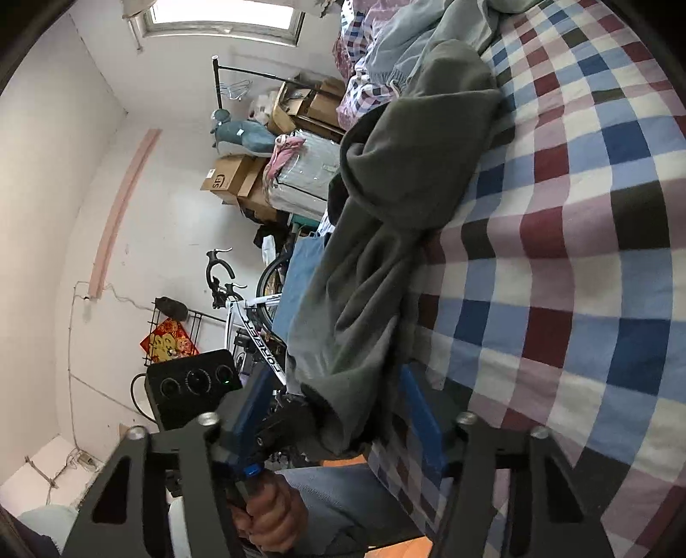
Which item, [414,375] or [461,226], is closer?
[414,375]

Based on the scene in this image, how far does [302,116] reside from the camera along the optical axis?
1216mm

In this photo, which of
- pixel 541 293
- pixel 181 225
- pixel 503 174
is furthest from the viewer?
pixel 181 225

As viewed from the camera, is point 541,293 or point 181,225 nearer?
point 541,293

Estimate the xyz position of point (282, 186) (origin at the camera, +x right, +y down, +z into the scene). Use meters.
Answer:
(-0.283, -0.560, 1.230)

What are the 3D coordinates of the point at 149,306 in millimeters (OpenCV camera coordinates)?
(-1540, 67, 1759)

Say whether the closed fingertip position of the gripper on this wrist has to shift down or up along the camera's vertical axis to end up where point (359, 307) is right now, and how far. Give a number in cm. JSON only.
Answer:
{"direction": "up", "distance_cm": 2.9}

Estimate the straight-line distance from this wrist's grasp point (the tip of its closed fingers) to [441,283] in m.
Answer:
0.093

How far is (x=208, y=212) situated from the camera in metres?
1.839

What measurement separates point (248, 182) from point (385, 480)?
1743 millimetres

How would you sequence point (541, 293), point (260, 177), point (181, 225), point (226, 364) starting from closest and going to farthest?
point (541, 293) < point (226, 364) < point (260, 177) < point (181, 225)

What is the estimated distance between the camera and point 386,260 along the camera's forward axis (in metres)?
0.214

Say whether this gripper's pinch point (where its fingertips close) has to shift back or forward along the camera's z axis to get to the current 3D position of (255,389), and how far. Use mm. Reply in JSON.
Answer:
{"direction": "back", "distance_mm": 32}

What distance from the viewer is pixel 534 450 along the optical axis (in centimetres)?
5.3

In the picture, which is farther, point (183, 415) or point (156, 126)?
point (156, 126)

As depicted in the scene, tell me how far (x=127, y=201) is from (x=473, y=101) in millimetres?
2554

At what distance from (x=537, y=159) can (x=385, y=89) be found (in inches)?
23.78

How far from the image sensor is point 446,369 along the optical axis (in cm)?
14.9

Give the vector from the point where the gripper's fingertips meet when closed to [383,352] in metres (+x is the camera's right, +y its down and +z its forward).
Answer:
(0.034, 0.005, 0.069)

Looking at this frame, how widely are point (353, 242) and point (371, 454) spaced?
0.230m

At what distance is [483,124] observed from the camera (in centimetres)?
13.9

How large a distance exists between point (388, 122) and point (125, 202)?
8.242 ft

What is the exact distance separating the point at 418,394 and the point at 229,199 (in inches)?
73.53

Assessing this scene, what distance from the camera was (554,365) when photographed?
0.263ft

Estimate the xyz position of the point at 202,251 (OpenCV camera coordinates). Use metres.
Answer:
(-1.063, -0.366, 1.855)

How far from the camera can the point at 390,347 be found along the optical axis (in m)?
0.214

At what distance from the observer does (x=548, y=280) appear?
0.089 meters
